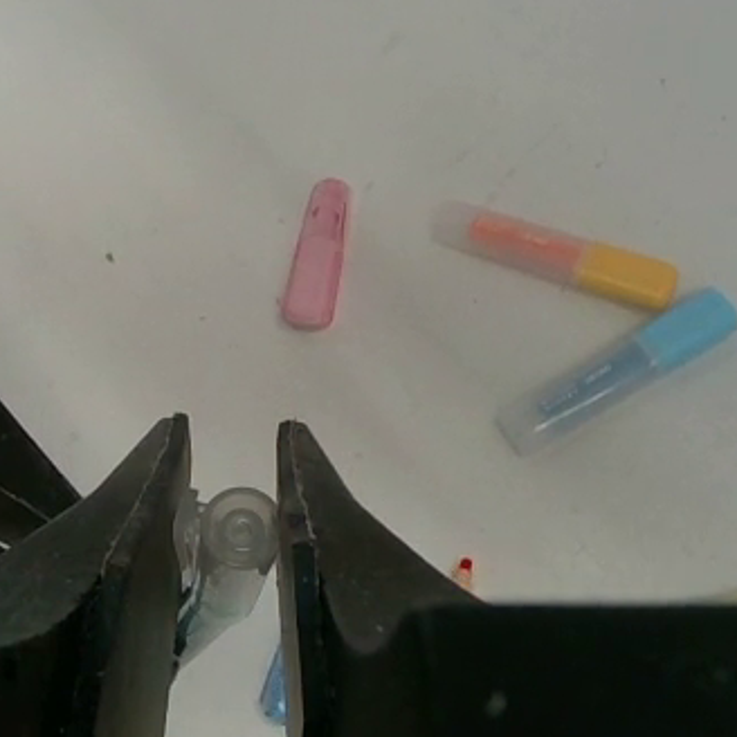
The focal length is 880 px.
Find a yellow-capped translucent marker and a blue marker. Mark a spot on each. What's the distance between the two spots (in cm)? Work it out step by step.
Yellow-capped translucent marker: at (614, 273), depth: about 42.2 cm
Blue marker: at (704, 320), depth: about 40.4 cm
Difference across the image: about 4.2 cm
Depth difference = 42.2 - 40.4 = 1.8 cm
Total distance = sqrt(difference across the image^2 + depth difference^2) = sqrt(4.2^2 + 1.8^2) = 4.6 cm
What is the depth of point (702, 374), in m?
0.412
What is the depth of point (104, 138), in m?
0.538
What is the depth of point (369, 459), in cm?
43.5
